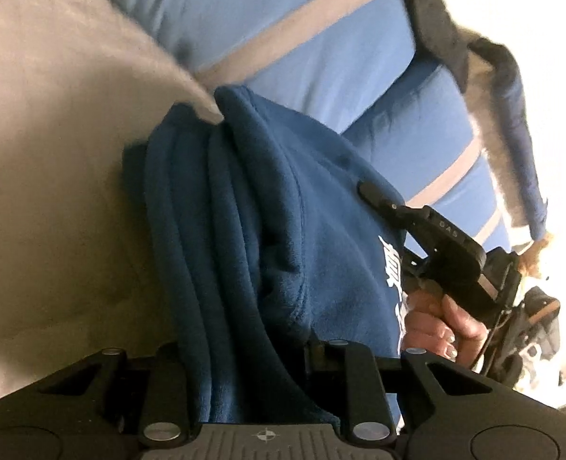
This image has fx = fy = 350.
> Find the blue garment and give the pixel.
(250, 224)
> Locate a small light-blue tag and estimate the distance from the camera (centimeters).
small light-blue tag not visible
